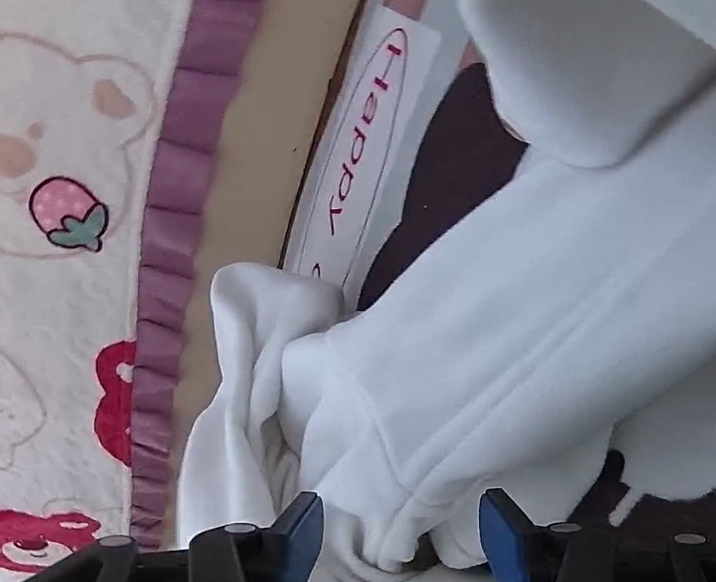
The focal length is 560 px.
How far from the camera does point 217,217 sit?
462 mm

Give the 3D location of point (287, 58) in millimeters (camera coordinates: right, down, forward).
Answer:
(-53, -173, 397)

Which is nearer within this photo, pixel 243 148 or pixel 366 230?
pixel 366 230

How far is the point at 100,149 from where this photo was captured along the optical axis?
1.280 ft

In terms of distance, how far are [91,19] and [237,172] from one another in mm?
172

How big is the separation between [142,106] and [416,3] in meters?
0.202

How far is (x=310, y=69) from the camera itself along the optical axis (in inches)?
16.12

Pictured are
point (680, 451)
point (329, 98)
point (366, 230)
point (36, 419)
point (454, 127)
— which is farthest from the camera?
point (36, 419)

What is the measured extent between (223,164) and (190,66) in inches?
3.47

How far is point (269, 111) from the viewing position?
16.55 inches

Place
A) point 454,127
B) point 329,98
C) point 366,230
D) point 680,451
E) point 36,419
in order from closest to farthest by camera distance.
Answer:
point 680,451
point 454,127
point 366,230
point 329,98
point 36,419

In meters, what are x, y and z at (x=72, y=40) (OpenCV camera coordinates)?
(-0.195, -0.179, 0.334)

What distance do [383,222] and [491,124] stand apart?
10.4 cm

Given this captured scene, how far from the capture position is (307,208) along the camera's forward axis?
1.469 ft

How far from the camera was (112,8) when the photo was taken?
0.329m

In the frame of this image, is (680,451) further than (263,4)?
No

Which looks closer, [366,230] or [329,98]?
[366,230]

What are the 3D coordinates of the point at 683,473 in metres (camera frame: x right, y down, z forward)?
(0.098, 0.052, 0.146)

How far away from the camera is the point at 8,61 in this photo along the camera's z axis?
1.068 feet

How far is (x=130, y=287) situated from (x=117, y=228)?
60mm

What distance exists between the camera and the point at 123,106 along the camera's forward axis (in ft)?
1.232

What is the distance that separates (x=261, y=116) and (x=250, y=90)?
24 millimetres

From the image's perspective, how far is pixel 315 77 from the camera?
1.357ft
